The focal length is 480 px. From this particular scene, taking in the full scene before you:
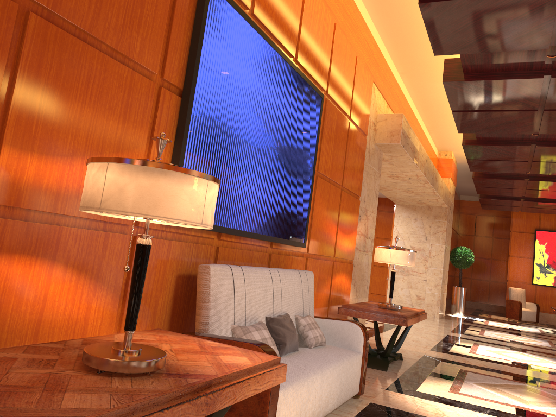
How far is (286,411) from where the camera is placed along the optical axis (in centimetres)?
248

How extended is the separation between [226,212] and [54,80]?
1430 millimetres

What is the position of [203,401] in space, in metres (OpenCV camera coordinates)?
(-0.23, 0.67, 1.51)

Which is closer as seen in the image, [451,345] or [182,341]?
[182,341]

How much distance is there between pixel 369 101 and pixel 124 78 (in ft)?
14.3

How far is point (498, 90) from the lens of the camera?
5.69m

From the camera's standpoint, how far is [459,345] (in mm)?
7603

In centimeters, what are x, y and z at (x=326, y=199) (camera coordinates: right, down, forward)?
(49, 11, 495)

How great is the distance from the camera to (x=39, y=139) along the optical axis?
1926mm

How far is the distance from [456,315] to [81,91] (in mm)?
13422

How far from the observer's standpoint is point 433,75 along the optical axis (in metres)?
7.73

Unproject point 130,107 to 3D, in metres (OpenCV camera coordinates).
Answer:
(-0.73, -0.40, 2.36)

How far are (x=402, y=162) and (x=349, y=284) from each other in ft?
8.60

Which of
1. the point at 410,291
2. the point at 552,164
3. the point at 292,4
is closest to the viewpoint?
the point at 292,4

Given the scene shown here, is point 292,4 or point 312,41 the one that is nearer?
point 292,4

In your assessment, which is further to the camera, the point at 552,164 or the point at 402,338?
the point at 552,164

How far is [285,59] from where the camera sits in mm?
3764

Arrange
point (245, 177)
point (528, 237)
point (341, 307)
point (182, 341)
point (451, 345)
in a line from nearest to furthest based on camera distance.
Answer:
1. point (182, 341)
2. point (245, 177)
3. point (341, 307)
4. point (451, 345)
5. point (528, 237)

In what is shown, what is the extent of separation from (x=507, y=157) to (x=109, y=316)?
8.08 metres

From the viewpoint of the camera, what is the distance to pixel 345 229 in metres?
5.61

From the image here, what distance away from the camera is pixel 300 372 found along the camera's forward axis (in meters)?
2.80

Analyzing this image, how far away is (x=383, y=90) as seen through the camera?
6888mm

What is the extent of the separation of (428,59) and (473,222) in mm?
12554
